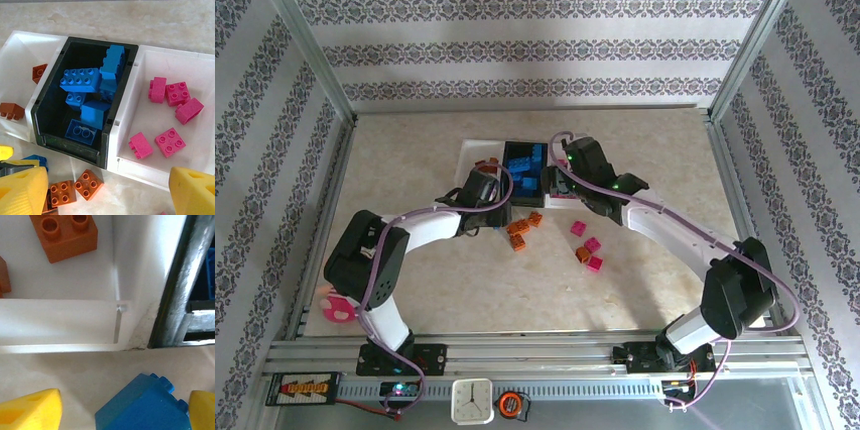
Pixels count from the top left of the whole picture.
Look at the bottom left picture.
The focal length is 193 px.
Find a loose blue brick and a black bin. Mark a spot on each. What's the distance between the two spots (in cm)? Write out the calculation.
Loose blue brick: at (139, 418), depth ~ 8.9 cm
Black bin: at (178, 294), depth ~ 7.4 cm
Gap in the image plane ~ 5.7 cm
Depth gap = 8.9 - 7.4 = 1.5 cm
Total distance = sqrt(gap in the image plane**2 + depth gap**2) = sqrt(5.7**2 + 1.5**2) = 5.9 cm
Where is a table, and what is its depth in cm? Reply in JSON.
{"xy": [68, 372], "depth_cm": 11.6}
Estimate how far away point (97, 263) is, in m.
0.125
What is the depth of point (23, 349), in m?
0.085
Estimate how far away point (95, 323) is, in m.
0.082
